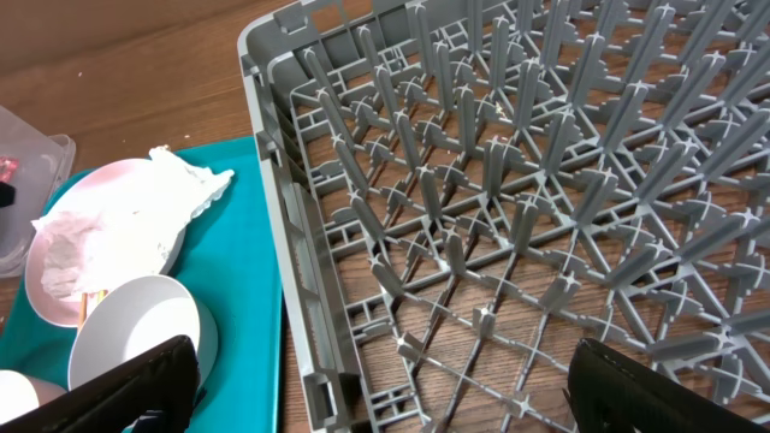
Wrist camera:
Where does the grey dish rack at x=542, y=181 sit laterally compared with the fingertips? -> right 134 millimeters
If the hand keeps moving straight where it points, how far until the fingertips are level with the grey dish rack at x=542, y=181? -> around 242 millimeters
